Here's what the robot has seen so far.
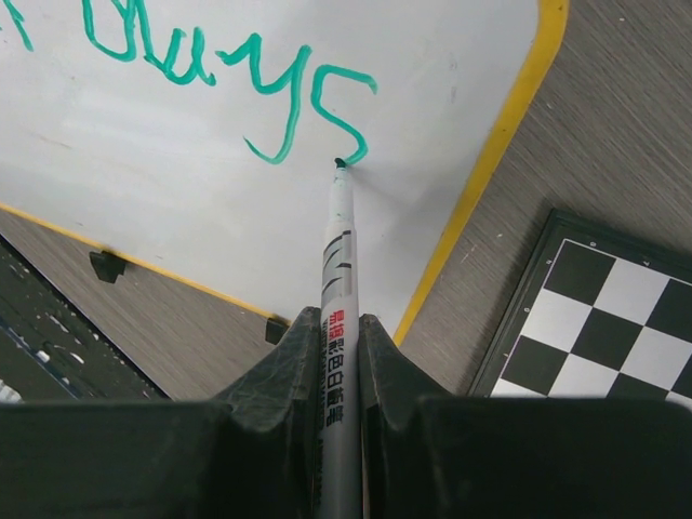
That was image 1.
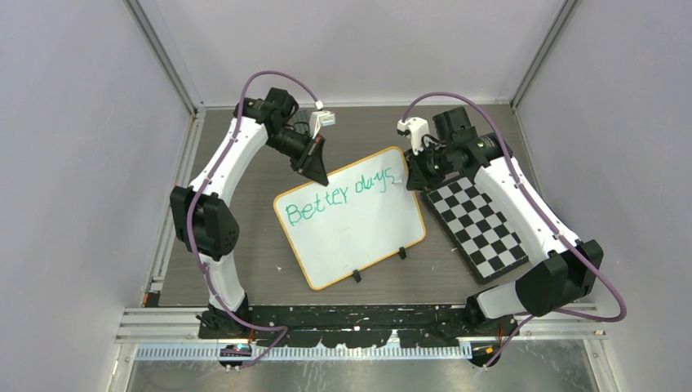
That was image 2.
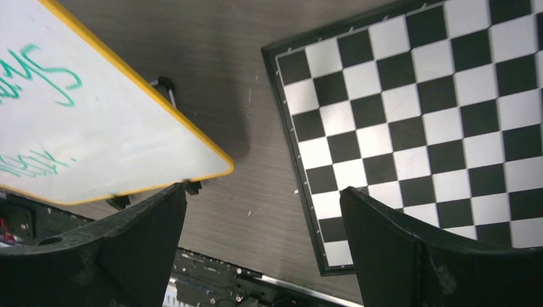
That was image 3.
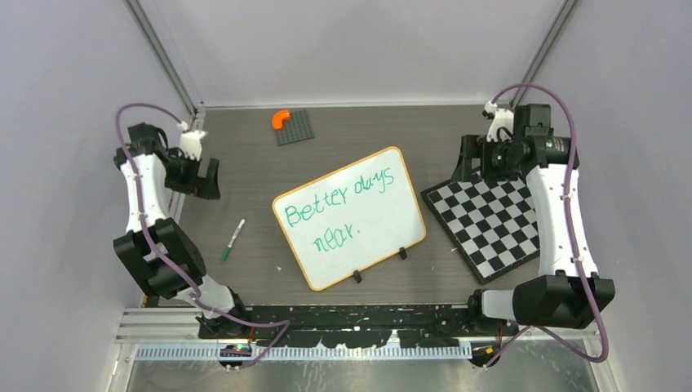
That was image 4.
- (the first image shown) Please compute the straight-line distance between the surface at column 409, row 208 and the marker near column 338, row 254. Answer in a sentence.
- The actual distance between the surface at column 409, row 208 and the marker near column 338, row 254 is close to 5.1 cm.
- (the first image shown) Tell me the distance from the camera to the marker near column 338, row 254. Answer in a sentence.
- Measured from the camera, the marker near column 338, row 254 is 13.5 cm away.
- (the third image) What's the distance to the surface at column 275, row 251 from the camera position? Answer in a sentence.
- From the lens, the surface at column 275, row 251 is about 42.1 cm away.
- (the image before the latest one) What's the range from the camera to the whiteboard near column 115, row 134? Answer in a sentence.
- Along the camera's viewing axis, the whiteboard near column 115, row 134 is 28.7 cm out.
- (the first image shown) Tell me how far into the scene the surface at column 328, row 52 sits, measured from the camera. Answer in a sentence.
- In camera coordinates, the surface at column 328, row 52 has a depth of 13.3 cm.
